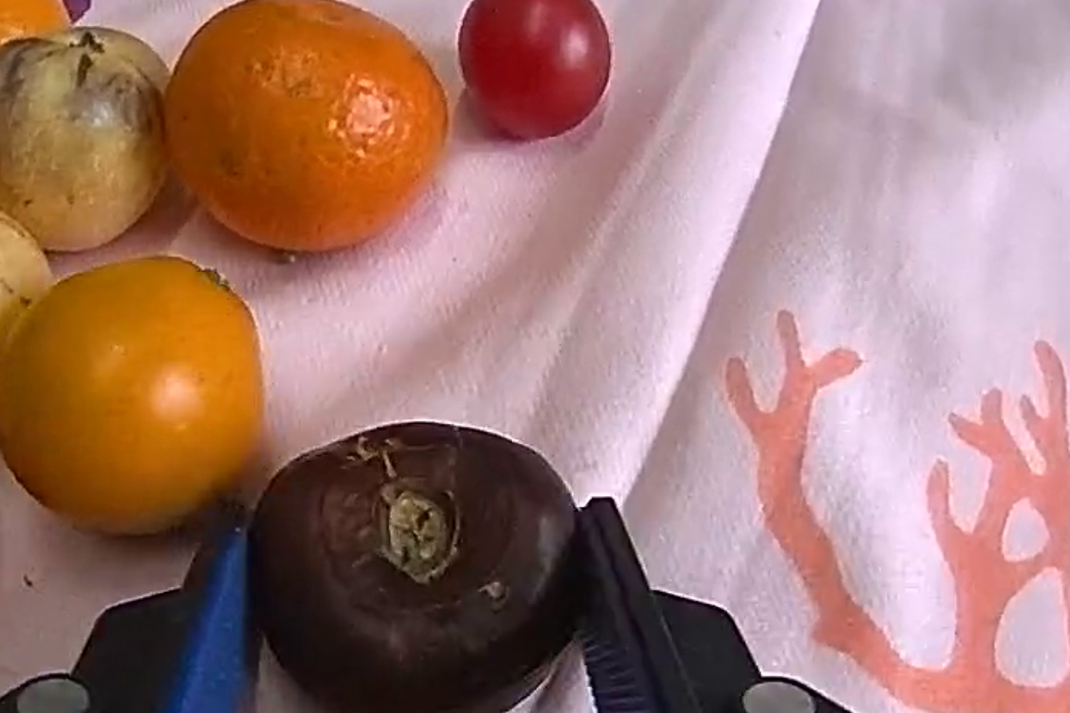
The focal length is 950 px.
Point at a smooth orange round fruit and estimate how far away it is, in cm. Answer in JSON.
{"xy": [306, 117], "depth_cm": 13.8}
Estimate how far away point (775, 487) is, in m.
0.128
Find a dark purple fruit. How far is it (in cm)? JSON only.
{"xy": [417, 595], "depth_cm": 10.5}
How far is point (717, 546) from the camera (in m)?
0.124
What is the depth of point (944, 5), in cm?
19.1
